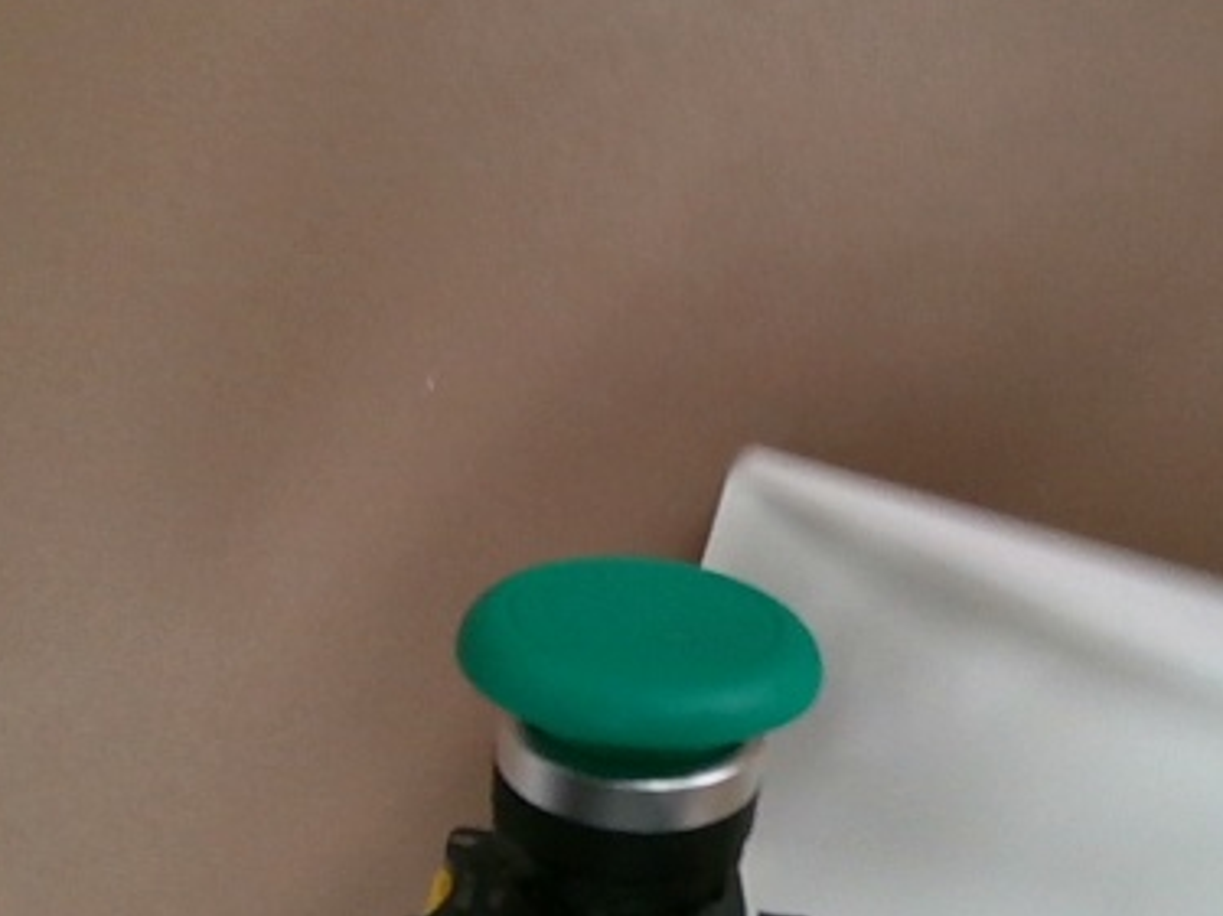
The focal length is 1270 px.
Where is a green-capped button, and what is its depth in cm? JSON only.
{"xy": [637, 663], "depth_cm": 13.4}
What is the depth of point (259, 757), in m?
0.358
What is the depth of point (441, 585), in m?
0.338
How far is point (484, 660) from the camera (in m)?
0.136
